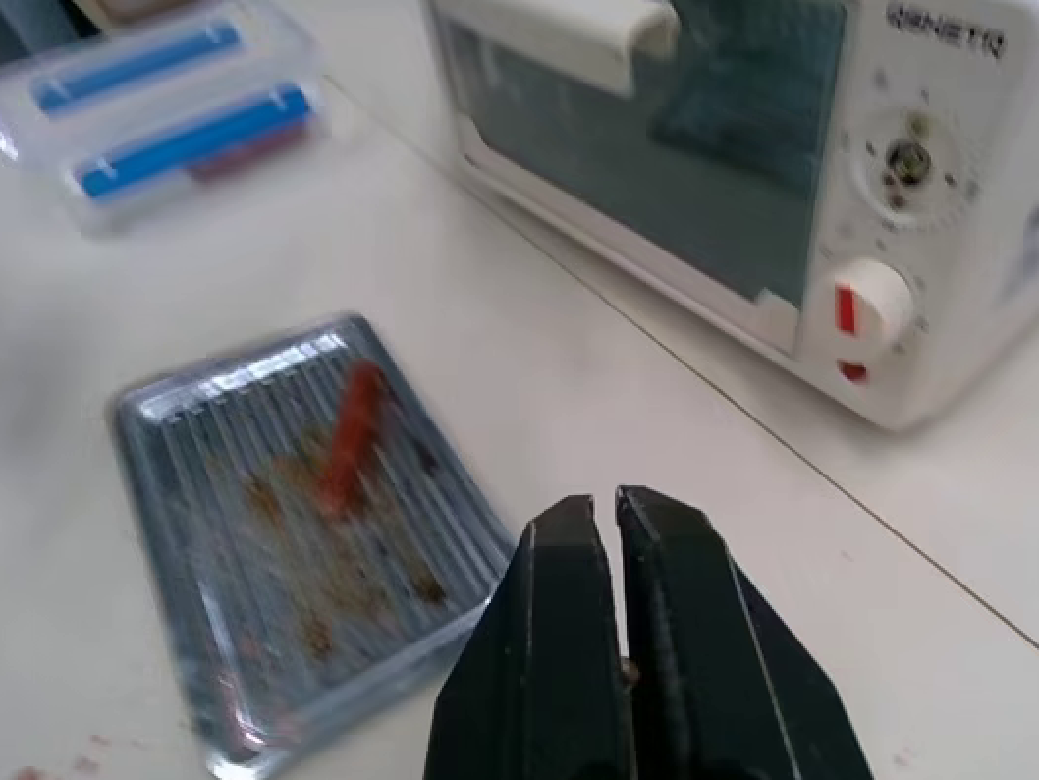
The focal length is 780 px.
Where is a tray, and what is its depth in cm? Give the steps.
Location: (305, 619)
Edges: (160, 597), (474, 487)
Apparent size = √((474 - 160)² + (597 - 487)²) = 333 px
Actual size ≈ 14.2 cm
Distance = focal length · actual size / apparent size = 780 · 14.2 / 333 = 33.3 cm
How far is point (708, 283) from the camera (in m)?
0.373
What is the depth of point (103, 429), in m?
0.419
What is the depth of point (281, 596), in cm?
33.6
